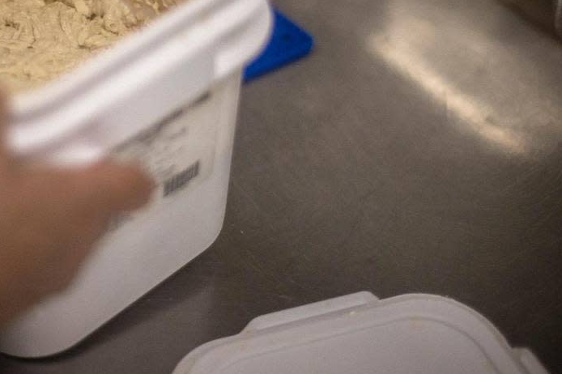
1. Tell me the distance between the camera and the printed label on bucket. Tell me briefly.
Close to 0.632 m.
